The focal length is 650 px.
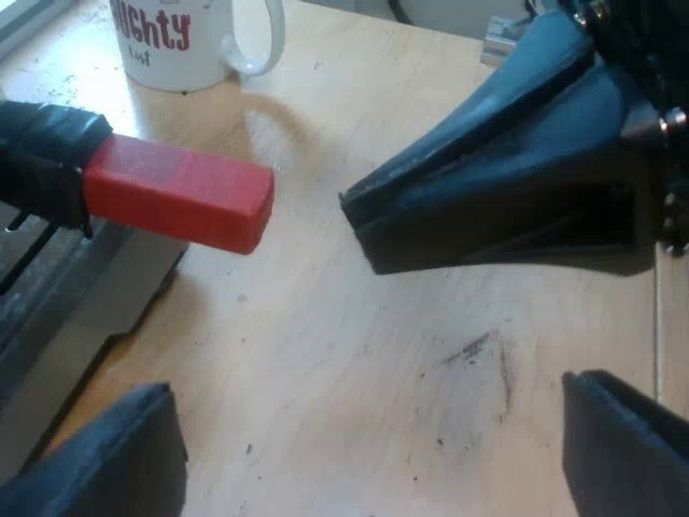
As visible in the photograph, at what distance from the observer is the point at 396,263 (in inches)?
6.93

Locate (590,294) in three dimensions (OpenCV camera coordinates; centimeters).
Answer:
(13.0, 1.1, 35.9)

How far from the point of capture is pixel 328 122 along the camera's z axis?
0.447 m

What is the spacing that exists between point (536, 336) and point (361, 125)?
19.5cm

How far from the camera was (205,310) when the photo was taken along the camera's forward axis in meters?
0.331

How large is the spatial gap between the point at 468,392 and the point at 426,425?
0.028 metres

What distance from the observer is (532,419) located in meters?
0.304

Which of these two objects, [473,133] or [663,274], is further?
[663,274]

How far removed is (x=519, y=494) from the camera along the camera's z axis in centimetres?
28.0

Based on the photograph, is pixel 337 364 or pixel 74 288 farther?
pixel 337 364

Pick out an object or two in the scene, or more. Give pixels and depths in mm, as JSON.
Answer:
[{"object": "white mug", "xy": [182, 43], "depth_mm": 426}]

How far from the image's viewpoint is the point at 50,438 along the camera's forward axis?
0.917 feet

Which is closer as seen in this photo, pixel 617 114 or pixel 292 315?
pixel 617 114

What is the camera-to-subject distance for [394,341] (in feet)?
1.075

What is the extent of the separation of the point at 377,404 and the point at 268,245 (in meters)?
0.115

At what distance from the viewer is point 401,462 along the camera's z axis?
28.5cm

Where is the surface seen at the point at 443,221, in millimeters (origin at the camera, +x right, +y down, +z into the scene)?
(23, -14, 165)

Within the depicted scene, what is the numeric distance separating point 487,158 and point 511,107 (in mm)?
13
